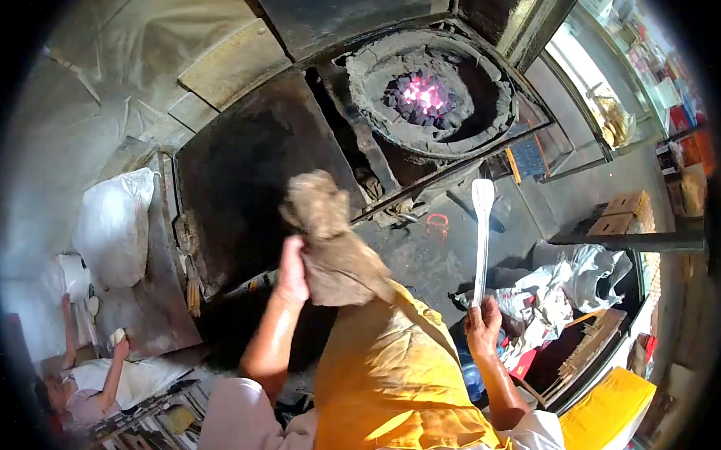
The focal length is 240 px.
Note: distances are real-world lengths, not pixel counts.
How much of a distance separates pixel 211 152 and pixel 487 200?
853mm

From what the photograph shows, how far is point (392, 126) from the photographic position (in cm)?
62.8

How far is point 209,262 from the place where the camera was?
0.66 m

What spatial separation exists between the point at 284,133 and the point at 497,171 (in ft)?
3.87

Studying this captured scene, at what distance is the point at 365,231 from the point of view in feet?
4.33

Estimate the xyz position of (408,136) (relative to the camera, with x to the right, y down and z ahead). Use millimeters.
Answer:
(135, -251, 641)

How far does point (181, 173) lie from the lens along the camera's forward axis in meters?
0.72

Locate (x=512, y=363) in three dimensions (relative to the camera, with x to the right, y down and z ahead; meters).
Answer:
(0.740, 0.666, 0.838)

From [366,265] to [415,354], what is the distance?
0.20 meters

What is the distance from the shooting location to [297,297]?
392mm

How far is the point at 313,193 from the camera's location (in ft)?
1.20

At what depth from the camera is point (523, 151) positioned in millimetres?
949

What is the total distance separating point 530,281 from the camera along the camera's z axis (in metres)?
0.86

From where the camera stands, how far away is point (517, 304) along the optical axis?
832 mm

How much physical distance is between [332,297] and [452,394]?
26.6cm

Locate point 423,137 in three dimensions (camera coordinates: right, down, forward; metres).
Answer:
(0.192, -0.266, 0.672)

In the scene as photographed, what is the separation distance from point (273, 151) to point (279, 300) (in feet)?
1.52
